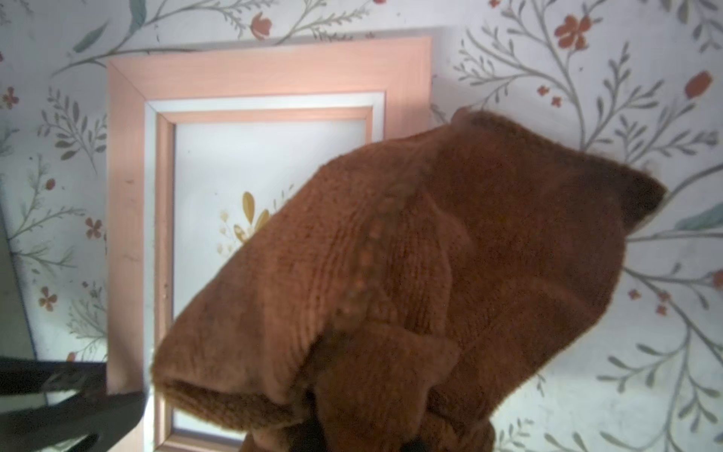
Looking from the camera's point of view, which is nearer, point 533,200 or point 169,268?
point 533,200

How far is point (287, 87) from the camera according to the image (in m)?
0.11

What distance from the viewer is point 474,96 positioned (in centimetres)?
10.9

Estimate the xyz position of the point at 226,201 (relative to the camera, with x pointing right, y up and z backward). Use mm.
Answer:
(-65, 9, -125)

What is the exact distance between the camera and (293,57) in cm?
10.9

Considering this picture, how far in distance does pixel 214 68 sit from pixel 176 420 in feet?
0.53

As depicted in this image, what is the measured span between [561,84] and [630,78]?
2.4 centimetres

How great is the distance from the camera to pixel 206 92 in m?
0.11

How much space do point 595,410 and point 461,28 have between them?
161 mm

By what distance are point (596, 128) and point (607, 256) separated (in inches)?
1.89

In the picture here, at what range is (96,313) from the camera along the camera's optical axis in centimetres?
14.8

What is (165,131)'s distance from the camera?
0.399ft

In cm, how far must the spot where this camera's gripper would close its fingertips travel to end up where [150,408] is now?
11.0

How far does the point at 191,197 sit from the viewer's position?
0.13 m

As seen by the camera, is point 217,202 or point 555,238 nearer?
point 555,238

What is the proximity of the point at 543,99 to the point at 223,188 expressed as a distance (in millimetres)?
148

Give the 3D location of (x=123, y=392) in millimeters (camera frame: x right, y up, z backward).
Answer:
(-110, -75, -119)

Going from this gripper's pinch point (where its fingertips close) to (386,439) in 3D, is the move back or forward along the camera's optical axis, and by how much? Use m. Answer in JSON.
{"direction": "back", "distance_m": 0.038}

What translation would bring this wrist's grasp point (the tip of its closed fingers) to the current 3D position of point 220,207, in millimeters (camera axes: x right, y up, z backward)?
(-69, 57, -31)

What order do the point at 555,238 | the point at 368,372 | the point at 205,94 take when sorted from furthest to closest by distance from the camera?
1. the point at 205,94
2. the point at 555,238
3. the point at 368,372

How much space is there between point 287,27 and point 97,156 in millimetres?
129

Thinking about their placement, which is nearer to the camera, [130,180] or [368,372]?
[368,372]

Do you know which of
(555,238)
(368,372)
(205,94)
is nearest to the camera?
(368,372)

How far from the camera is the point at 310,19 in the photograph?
0.394 ft

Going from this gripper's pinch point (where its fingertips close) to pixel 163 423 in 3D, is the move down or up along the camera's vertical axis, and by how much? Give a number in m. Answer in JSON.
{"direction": "down", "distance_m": 0.044}

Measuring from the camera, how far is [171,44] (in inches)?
5.25

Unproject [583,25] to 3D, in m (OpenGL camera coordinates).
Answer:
(0.090, 0.073, -0.101)
